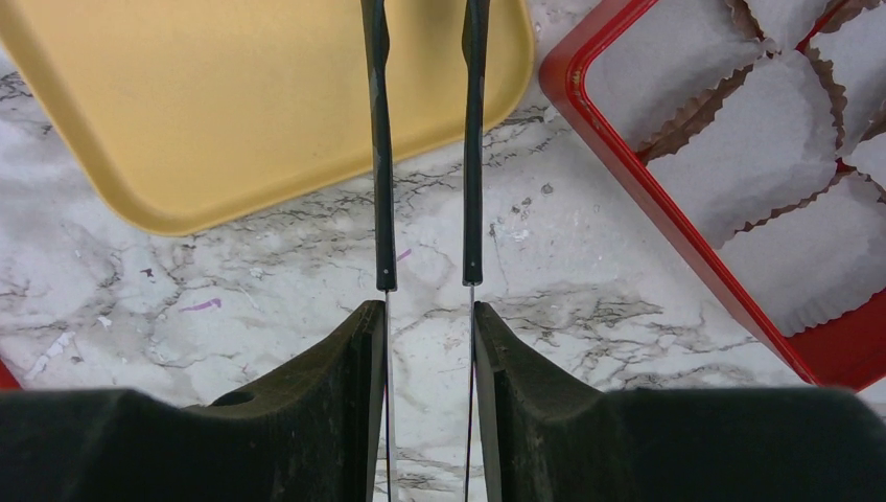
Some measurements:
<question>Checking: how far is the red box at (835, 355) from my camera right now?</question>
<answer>21.9 centimetres</answer>
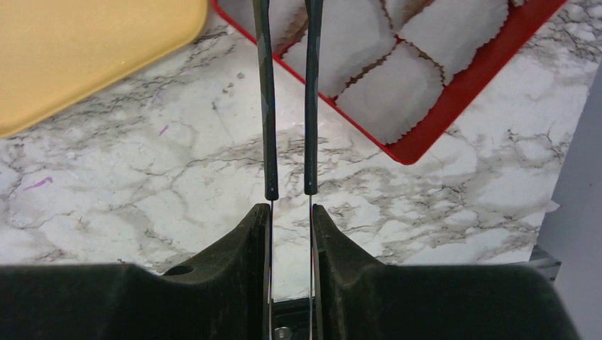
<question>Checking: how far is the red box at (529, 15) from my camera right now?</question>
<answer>24.2 centimetres</answer>
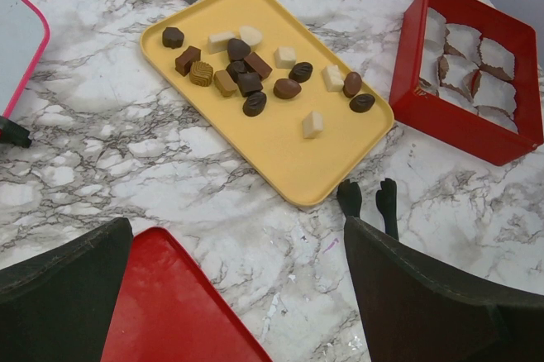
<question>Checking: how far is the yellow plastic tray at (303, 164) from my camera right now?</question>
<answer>44.2 centimetres</answer>
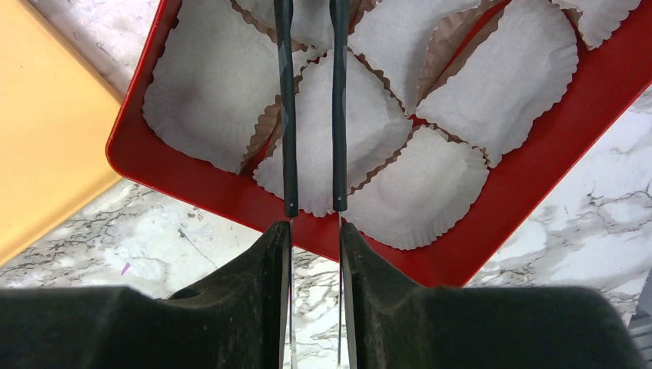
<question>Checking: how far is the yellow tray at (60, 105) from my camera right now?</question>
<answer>17.4 centimetres</answer>
